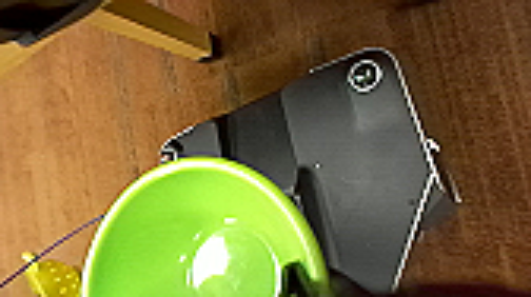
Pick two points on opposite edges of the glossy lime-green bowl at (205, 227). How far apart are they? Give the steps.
Physical size ≈ 10.6 cm
Opposite edges: (99, 227), (308, 227)
Size in pixels = 308 - 99 = 209 px
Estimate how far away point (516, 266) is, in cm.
62.2
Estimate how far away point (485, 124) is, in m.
0.64
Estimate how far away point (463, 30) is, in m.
0.66
